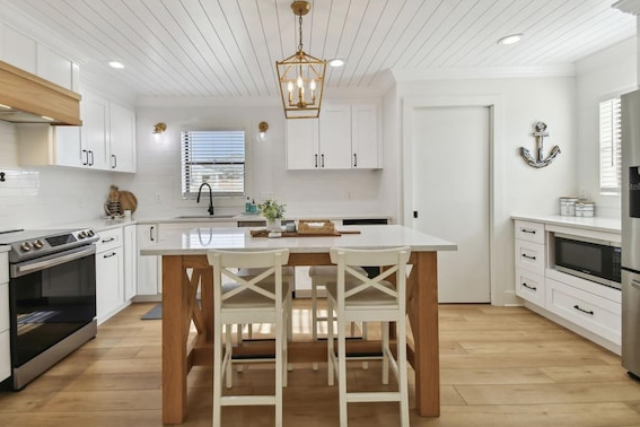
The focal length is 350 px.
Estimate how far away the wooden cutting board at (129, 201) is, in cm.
464.8
